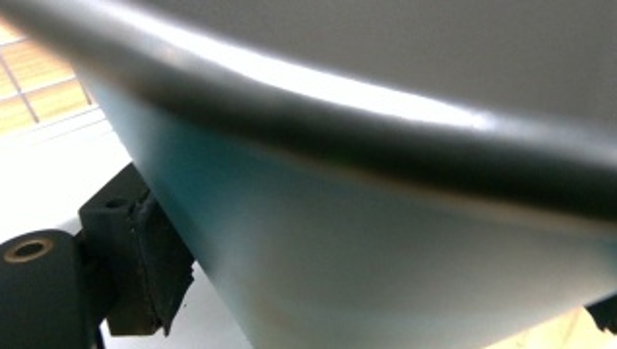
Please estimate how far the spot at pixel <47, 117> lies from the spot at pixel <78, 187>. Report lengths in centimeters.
5.9

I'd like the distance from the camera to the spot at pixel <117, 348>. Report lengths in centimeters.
16.1

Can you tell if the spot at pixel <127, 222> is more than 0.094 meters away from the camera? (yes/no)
No

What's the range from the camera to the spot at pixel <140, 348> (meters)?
0.161

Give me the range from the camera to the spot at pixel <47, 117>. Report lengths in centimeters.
23.5

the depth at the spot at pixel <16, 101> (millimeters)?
240

